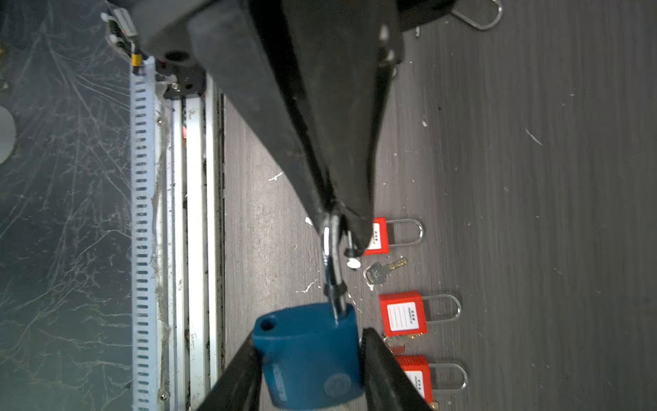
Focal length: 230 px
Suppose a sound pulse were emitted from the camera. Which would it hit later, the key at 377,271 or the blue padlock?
the key
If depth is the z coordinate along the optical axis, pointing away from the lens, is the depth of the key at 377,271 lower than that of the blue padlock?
no
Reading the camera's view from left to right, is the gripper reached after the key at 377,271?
no
